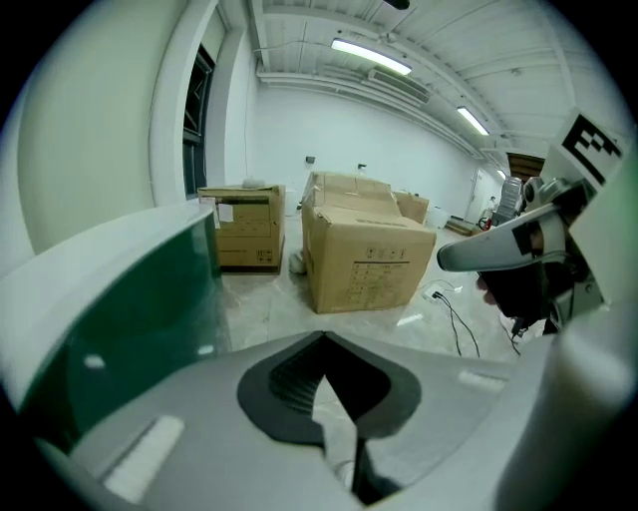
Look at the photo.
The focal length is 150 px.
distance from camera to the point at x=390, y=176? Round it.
296 cm
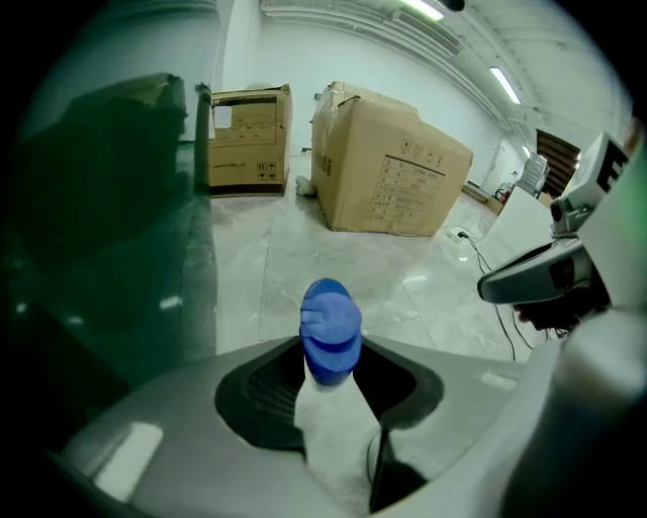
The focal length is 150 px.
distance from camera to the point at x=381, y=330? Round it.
32 cm
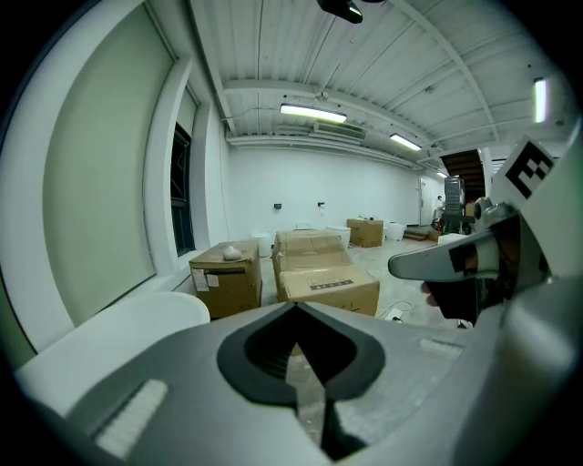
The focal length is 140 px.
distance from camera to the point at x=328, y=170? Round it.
324 cm
